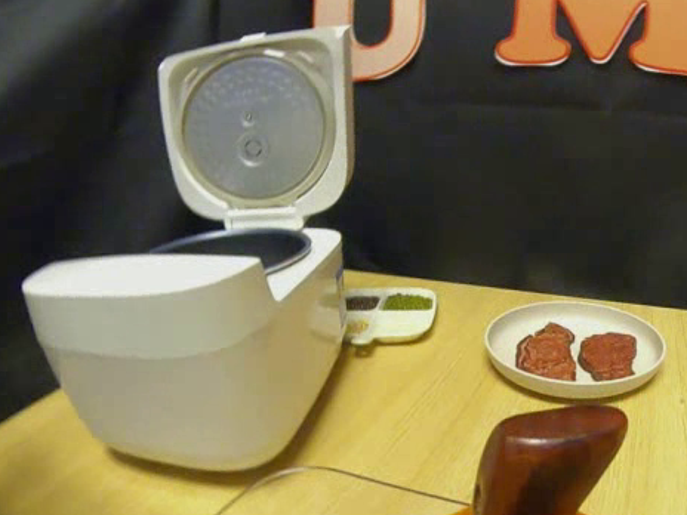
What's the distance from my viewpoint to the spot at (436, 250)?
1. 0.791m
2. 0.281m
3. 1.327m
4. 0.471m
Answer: 1. 0.791m
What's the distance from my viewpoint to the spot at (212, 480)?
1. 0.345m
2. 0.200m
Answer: 1. 0.345m
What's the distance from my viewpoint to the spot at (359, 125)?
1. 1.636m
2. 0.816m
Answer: 2. 0.816m
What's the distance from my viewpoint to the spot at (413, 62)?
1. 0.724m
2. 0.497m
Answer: 1. 0.724m
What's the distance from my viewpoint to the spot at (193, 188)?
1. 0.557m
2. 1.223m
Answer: 1. 0.557m
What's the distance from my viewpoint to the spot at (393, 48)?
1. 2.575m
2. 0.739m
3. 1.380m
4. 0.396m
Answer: 2. 0.739m
